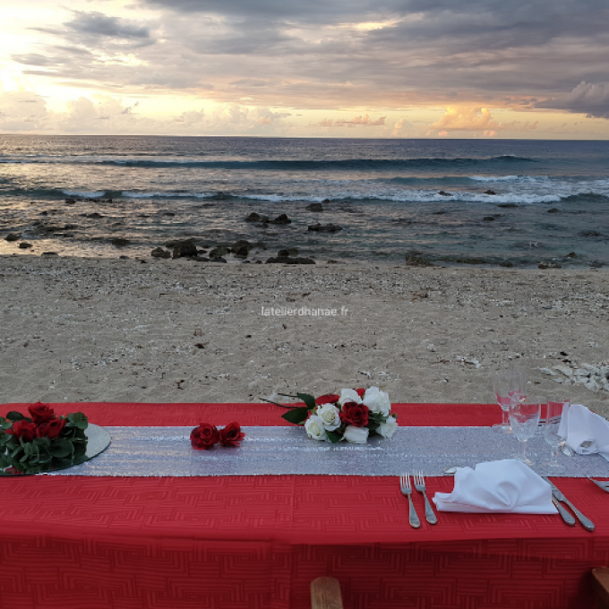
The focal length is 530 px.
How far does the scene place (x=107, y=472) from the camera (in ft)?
6.77

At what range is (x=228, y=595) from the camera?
1775 millimetres

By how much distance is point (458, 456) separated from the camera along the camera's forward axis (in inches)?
86.0

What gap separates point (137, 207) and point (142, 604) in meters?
21.8

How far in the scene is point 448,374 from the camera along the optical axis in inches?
210

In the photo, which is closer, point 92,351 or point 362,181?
point 92,351

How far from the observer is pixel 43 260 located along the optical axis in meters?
11.6

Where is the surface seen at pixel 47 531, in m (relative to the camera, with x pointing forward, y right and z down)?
(1.76, -0.85, 0.75)

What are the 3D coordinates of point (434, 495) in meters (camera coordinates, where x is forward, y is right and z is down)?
(1.89, 0.46, 0.68)

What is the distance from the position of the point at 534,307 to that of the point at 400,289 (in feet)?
6.85

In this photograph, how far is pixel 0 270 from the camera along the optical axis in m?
10.1

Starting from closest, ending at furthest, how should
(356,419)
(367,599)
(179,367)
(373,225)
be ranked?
(367,599), (356,419), (179,367), (373,225)

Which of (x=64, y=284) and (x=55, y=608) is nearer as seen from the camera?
(x=55, y=608)

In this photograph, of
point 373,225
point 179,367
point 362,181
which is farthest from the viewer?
point 362,181

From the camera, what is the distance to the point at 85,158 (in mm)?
45875

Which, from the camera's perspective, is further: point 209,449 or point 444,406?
point 444,406

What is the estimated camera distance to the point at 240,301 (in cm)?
787

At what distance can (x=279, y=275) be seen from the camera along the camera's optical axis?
10117mm

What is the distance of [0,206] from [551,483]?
2415cm

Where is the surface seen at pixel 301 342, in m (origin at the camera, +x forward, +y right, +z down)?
(6.20, -0.04, 0.44)

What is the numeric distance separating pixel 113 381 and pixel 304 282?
4.77m

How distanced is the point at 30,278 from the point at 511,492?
9.22 m

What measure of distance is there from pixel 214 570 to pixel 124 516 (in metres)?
0.35
